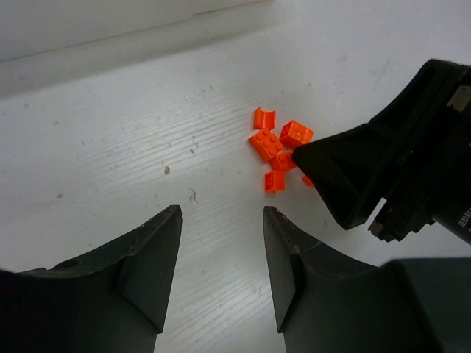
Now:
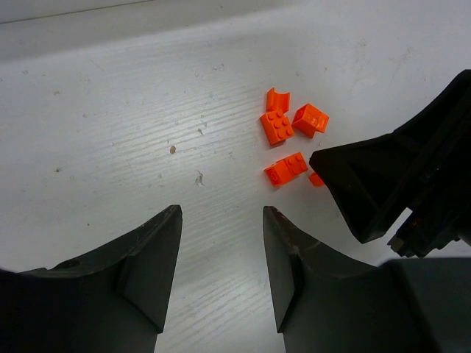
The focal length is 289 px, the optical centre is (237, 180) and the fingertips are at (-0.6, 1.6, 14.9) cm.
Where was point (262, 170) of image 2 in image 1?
[253, 185]
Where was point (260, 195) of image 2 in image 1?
[251, 209]
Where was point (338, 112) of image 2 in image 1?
[323, 125]
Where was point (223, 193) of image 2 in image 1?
[216, 208]
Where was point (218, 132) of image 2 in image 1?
[209, 151]
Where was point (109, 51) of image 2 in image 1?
[104, 80]
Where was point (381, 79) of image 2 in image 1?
[362, 92]
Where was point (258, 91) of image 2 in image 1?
[246, 110]
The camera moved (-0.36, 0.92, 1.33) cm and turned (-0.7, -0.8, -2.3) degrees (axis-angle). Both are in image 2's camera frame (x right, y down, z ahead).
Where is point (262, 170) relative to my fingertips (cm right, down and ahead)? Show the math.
Same point in image 1: (253, 185)
Lens distortion: small
With the camera's turn undone = (253, 185) rotated by (0.7, 0.8, 2.3) degrees = (257, 182)
Parallax in y = 182 - 170 = 12 px
Pixels from centre = 182 - 180 = 2 px
Depth = (focal length · move down - pixels from centre · move ahead) / parallax = (289 · 0.92 - 2 · 1.33) / 12 = (265.88 - 2.66) / 12 = 263.22 / 12 = 21.9 cm
Right of the camera = (x - centre x) · depth / focal length = (262 - 237) · 21.9 / 289 = 1.9 cm
Down from the camera = (y - centre y) · depth / focal length = (170 - 180) · 21.9 / 289 = -0.8 cm
From the fingertips = (right, down, depth) - fingertips = (1.9, -0.8, 21.9) - (-0.6, 1.6, 14.9) = (2.5, -2.4, 7.0) cm
Between the fingers? no
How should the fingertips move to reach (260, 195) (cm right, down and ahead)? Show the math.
Same point in image 1: (251, 209)
Lens distortion: small
With the camera's turn undone = (251, 209) rotated by (0.7, 0.8, 2.3) degrees = (254, 206)
Parallax in y = 206 - 195 = 11 px
Pixels from centre = 206 - 180 = 26 px
Depth = (focal length · move down - pixels from centre · move ahead) / parallax = (289 · 0.92 - 26 · 1.33) / 11 = (265.88 - 34.58) / 11 = 231.3 / 11 = 21.0 cm
Right of the camera = (x - centre x) · depth / focal length = (260 - 237) · 21.0 / 289 = 1.7 cm
Down from the camera = (y - centre y) · depth / focal length = (195 - 180) · 21.0 / 289 = 1.1 cm
From the fingertips = (right, down, depth) - fingertips = (1.7, 1.1, 21.0) - (-0.6, 1.6, 14.9) = (2.3, -0.5, 6.1) cm
Between the fingers? no
